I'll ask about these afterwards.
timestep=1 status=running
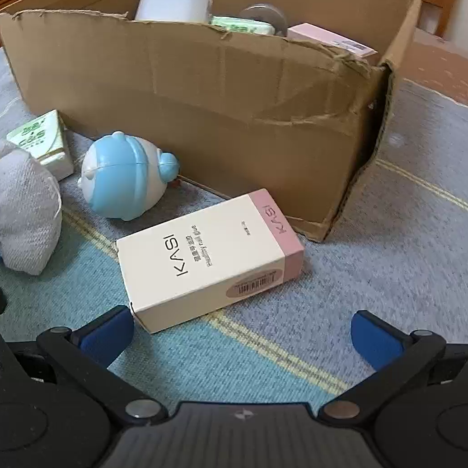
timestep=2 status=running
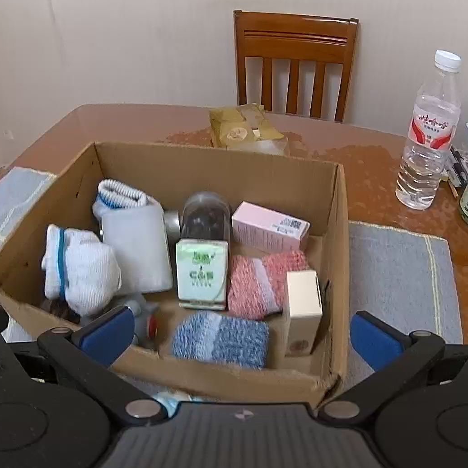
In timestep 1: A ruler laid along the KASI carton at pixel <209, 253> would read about 75 millimetres.
